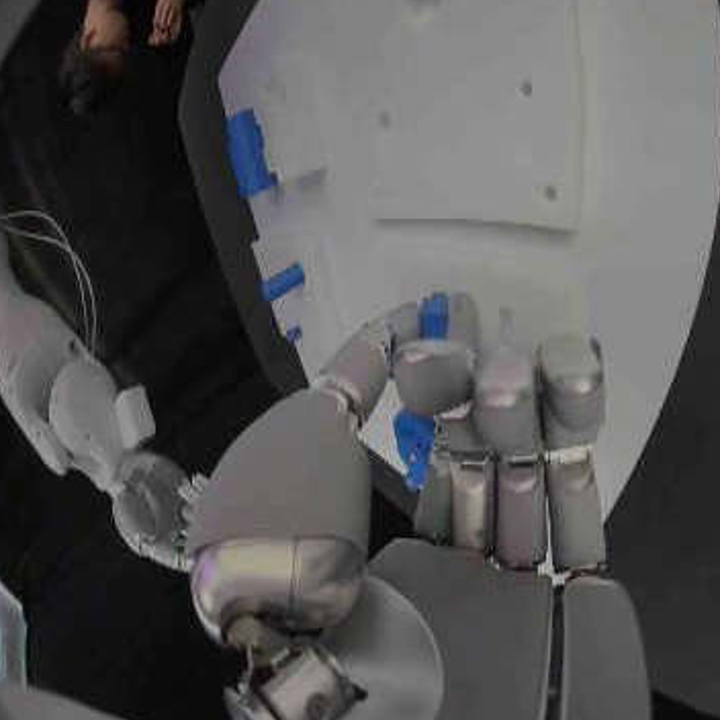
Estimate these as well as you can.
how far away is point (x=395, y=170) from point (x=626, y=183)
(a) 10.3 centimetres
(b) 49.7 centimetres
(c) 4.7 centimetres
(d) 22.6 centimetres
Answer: a
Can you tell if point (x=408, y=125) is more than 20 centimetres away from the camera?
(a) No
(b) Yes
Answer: a
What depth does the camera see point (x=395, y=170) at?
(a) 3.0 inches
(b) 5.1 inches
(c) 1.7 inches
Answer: b
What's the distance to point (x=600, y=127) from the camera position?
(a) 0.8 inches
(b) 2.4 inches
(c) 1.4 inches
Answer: b
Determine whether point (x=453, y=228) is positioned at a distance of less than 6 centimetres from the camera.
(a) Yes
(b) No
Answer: b
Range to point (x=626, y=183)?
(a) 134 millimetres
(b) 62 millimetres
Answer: b
